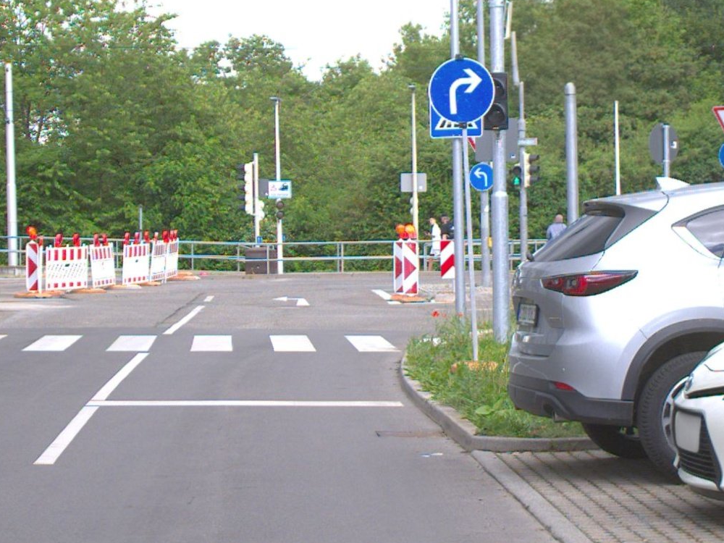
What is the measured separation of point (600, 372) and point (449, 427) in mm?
5360

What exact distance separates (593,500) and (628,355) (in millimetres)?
815

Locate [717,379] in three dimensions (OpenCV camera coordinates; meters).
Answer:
(1.70, 0.51, 11.97)

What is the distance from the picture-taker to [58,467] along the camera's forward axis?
15628 mm

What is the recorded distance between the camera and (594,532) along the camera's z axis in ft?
40.0

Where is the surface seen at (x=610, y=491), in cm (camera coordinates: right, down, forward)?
(140, 123, 1401)

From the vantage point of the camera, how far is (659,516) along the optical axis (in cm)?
1279

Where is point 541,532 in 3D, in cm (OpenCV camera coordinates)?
(89, 129, 1243)

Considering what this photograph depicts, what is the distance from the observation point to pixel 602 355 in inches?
541

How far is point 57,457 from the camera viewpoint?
16.2 metres

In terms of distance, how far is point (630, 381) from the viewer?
13671 mm

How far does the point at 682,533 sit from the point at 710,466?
37 centimetres

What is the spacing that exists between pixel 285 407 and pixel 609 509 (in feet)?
26.0

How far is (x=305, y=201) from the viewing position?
72.5 meters

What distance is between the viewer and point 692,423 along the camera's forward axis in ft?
40.6

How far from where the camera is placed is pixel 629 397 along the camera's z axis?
13.7 metres
